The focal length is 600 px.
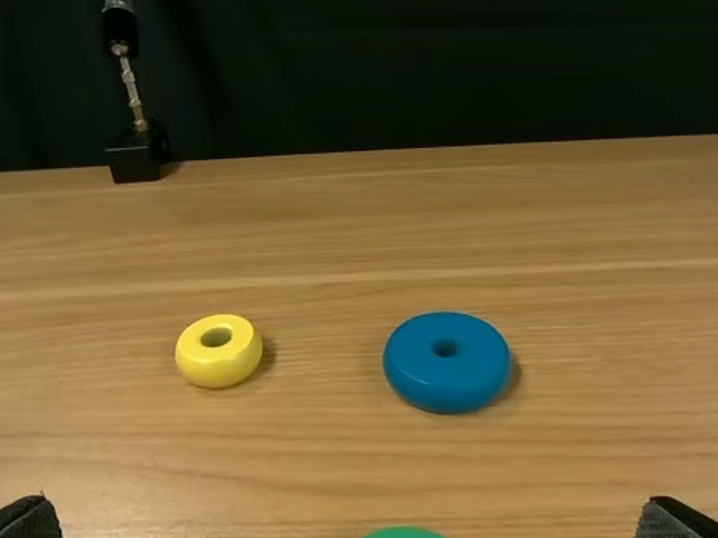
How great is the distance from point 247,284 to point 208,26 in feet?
1.256

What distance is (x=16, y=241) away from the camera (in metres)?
0.493

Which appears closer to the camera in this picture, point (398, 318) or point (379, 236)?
point (398, 318)

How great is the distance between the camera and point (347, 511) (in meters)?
0.258

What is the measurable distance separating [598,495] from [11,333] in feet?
1.186

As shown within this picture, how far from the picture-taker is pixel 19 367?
0.354 metres

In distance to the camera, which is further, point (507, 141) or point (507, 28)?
point (507, 141)

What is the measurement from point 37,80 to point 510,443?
0.681 m

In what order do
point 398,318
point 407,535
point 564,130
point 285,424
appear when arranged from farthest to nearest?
point 564,130 > point 398,318 > point 285,424 > point 407,535

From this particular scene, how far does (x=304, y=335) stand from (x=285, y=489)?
114mm

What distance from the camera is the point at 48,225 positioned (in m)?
0.514

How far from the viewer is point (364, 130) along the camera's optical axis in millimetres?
711

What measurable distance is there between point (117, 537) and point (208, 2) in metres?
0.574

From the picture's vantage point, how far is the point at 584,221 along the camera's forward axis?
1.533 ft

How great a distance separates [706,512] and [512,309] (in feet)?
0.524

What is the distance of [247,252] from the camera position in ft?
1.497

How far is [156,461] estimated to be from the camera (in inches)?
11.27

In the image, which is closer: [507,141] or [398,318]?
[398,318]

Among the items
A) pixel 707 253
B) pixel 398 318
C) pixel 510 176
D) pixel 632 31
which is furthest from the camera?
pixel 632 31

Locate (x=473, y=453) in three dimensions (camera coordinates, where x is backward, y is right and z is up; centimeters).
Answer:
(-28.2, 5.5, -8.9)

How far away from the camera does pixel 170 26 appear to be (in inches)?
26.43

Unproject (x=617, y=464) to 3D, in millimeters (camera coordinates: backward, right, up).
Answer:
(-272, 119, -90)

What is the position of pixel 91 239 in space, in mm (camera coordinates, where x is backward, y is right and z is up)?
(-488, -219, 24)
